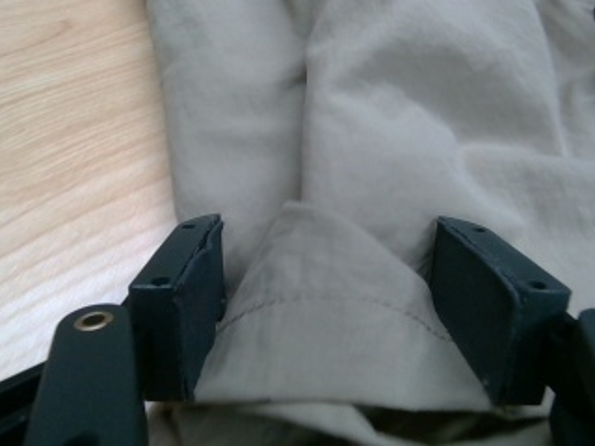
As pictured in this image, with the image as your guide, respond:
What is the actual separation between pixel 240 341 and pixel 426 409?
0.04 metres

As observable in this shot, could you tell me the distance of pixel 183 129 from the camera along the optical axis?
0.14m

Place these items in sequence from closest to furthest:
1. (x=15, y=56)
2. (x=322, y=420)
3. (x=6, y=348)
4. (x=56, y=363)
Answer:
(x=56, y=363) < (x=322, y=420) < (x=6, y=348) < (x=15, y=56)

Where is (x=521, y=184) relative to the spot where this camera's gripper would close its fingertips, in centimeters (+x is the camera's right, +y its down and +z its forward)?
(6.1, -1.9, 1.1)

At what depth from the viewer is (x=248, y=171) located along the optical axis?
0.418 feet

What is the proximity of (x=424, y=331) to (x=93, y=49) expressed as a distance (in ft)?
0.58

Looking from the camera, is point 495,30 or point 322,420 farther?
point 495,30

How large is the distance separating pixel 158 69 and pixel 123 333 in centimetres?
12.9

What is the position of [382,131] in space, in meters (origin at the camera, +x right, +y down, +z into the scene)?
(0.024, -0.026, 0.114)

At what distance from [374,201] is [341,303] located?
28 millimetres

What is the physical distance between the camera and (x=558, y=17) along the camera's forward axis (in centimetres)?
18.4

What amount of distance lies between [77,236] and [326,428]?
0.316 feet

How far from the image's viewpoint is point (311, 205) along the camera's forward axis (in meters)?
0.10

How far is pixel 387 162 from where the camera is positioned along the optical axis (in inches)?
4.24

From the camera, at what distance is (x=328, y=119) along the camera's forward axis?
0.11 m

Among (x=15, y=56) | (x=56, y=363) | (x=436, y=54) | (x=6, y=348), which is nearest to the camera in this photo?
(x=56, y=363)

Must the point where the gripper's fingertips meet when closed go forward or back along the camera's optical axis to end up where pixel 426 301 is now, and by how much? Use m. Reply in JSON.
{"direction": "back", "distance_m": 0.019}

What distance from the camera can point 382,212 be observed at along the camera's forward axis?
0.10m

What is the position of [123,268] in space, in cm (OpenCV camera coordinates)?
(-5.4, 1.4, 12.3)

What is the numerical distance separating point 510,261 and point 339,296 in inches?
1.38

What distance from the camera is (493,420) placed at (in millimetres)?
86

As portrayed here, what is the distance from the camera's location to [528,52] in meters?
0.14

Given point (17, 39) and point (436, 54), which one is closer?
point (436, 54)

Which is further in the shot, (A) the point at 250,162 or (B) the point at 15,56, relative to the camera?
(B) the point at 15,56

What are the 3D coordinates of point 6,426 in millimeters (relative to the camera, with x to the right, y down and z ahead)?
(-44, 31, 59)

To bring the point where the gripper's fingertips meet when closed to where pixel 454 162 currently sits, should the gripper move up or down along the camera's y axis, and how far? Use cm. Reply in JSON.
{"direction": "up", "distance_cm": 2.5}

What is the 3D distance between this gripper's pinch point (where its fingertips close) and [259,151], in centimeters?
4.2
